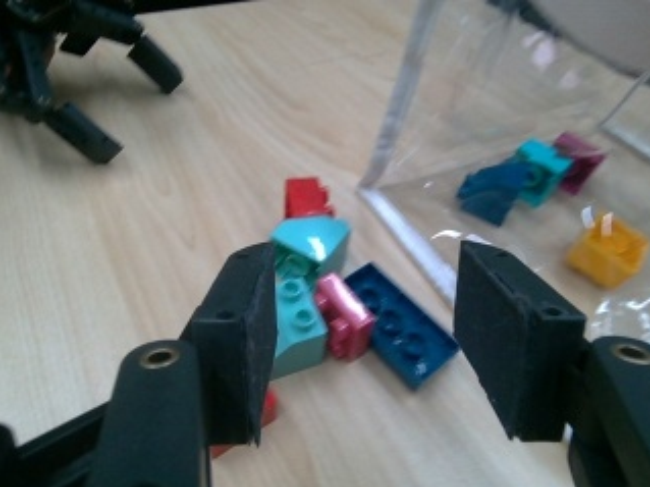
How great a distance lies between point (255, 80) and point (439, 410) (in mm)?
303

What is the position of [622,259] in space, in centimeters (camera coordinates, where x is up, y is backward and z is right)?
(-0.9, -24.9, 16.9)

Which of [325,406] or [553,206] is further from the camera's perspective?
[553,206]

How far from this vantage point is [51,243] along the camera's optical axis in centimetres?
24.3

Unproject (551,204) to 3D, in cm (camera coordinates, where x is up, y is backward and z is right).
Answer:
(2.7, -30.3, 15.6)

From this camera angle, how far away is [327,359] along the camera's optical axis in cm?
21.2

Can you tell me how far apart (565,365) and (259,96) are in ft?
1.108

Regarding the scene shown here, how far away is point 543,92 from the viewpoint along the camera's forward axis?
41.1 cm

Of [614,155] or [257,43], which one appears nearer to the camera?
[614,155]

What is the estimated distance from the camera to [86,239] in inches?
9.75

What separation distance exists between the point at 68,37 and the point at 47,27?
0.147 ft

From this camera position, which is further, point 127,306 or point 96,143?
point 96,143

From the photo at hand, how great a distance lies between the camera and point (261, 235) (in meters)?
0.262

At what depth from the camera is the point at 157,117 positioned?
1.090 feet

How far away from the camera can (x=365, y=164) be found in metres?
0.315

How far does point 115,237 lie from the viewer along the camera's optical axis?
0.821 ft

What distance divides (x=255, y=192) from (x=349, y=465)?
17.1cm

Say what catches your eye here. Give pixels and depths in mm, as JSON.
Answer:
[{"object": "teal brick", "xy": [298, 314], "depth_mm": 193}, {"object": "flat blue plate", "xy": [400, 325], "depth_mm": 218}]
